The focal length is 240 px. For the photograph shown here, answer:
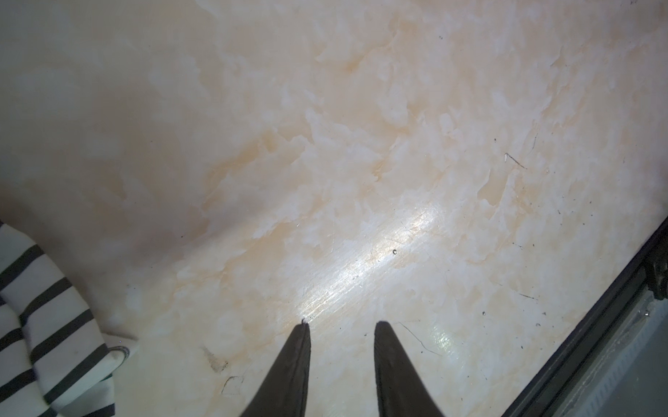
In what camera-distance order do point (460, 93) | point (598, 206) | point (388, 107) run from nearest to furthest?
point (388, 107) → point (460, 93) → point (598, 206)

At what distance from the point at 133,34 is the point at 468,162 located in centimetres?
25.1

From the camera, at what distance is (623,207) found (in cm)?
31.1

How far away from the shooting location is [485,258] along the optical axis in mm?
236

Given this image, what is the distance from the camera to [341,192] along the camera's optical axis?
7.08 inches

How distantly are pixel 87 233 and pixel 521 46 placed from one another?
1.186 ft

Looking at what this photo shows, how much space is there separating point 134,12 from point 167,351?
18.2cm

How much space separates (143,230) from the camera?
5.60 inches

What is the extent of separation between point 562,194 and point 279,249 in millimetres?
311

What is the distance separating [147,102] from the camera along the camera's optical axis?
0.449 feet

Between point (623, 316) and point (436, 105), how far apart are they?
0.40 meters

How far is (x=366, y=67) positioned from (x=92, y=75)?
161 millimetres

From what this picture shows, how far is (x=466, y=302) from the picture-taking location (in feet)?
0.76

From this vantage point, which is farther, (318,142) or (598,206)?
(598,206)

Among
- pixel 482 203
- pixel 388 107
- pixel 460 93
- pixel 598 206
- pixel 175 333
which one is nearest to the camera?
pixel 175 333

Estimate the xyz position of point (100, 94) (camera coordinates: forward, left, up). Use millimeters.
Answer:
(130, 123, 56)

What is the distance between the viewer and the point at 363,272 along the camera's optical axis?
19.2 centimetres

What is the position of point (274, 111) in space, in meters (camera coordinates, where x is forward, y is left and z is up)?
(0.159, 0.039, 0.060)

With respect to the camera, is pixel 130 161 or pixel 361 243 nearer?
pixel 130 161

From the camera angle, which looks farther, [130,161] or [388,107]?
[388,107]

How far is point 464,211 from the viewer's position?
0.22m

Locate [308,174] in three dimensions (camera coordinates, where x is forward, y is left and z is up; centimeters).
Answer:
(17.1, 1.7, 2.2)

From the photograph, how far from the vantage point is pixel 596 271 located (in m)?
0.30
